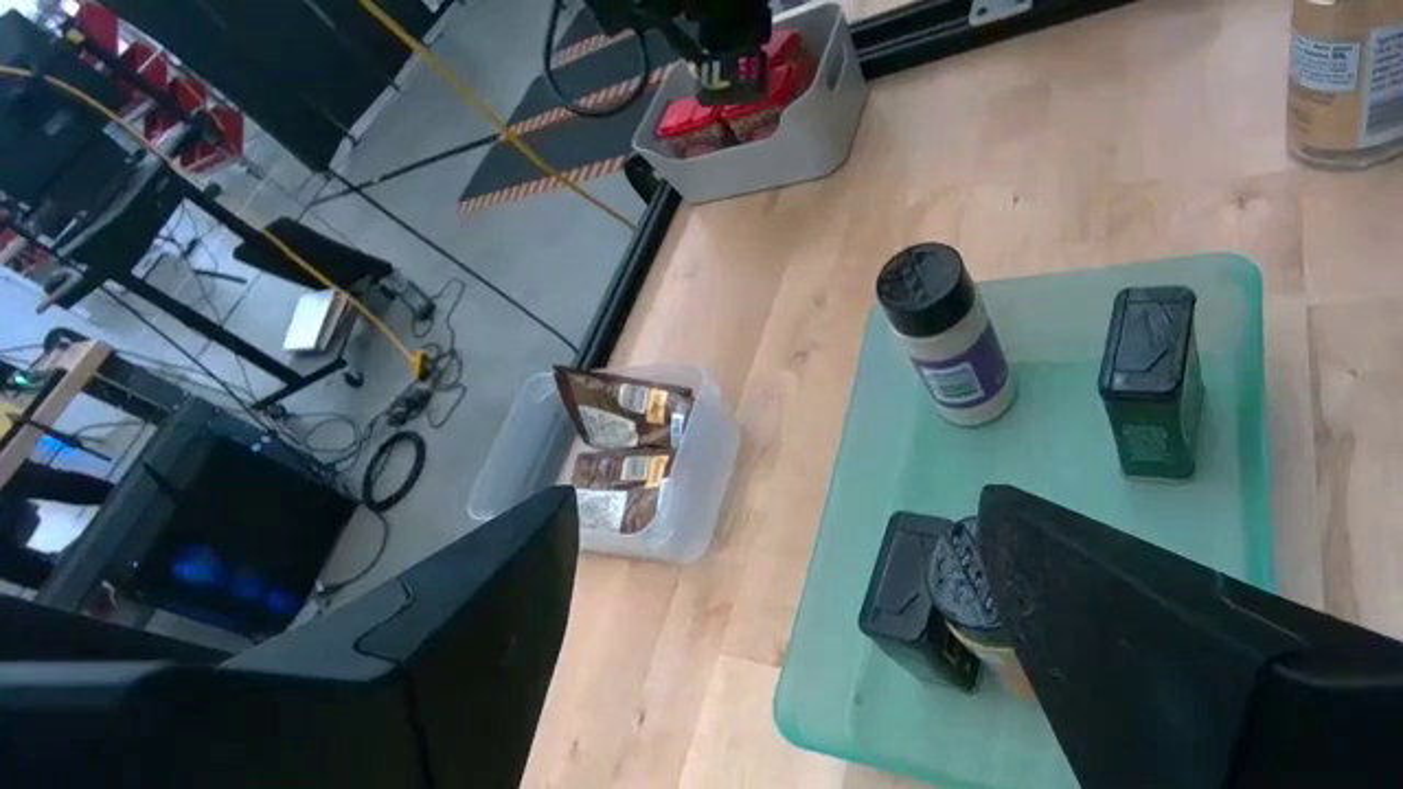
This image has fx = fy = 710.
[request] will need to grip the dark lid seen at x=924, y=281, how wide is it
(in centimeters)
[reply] approximately 4.3 centimeters
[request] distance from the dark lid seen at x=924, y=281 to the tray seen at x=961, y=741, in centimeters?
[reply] approximately 22.0 centimeters
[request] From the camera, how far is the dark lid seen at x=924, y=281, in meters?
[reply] approximately 0.346 meters
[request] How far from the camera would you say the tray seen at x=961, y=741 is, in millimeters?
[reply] approximately 332 millimeters
